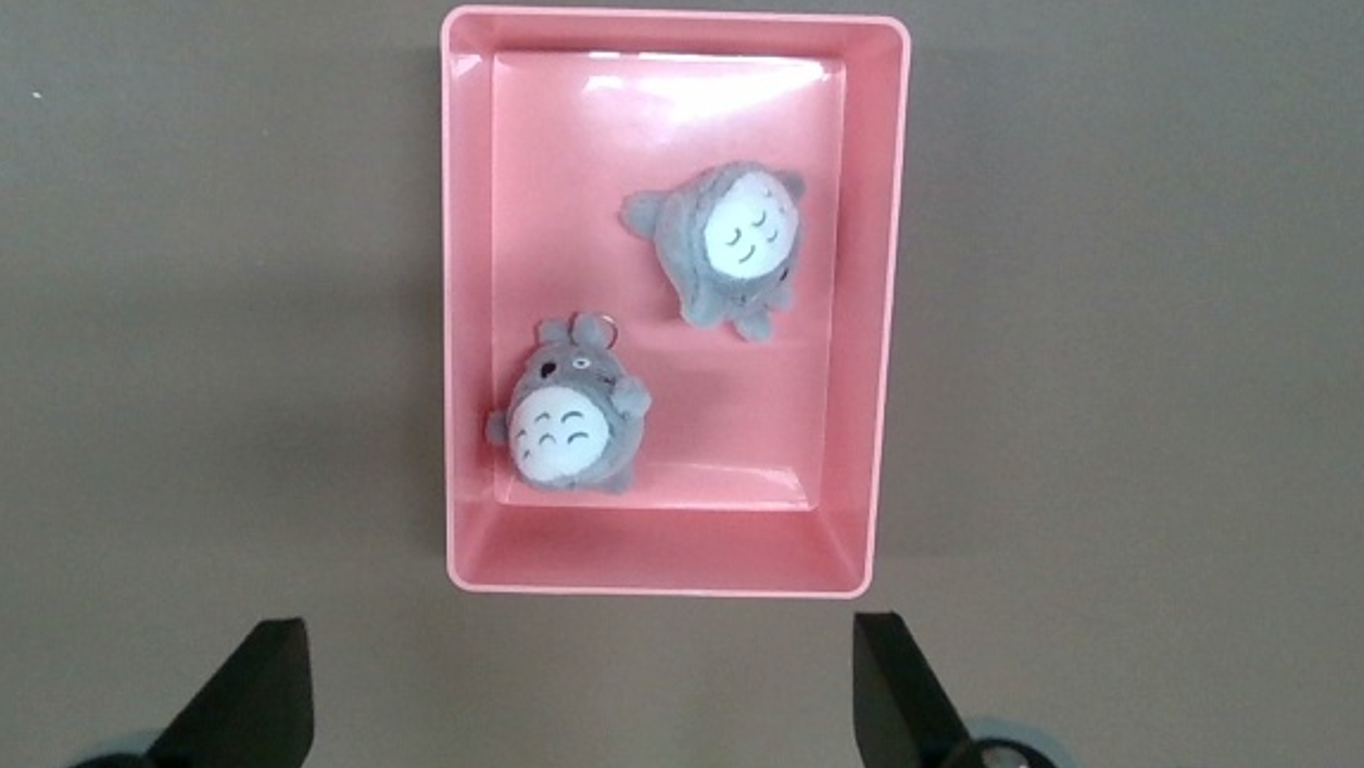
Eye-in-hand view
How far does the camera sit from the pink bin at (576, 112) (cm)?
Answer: 57.4 centimetres
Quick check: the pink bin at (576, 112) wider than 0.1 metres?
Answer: yes
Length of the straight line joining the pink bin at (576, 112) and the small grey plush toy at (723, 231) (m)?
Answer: 0.132 metres
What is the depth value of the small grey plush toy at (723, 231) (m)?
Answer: 0.511 metres
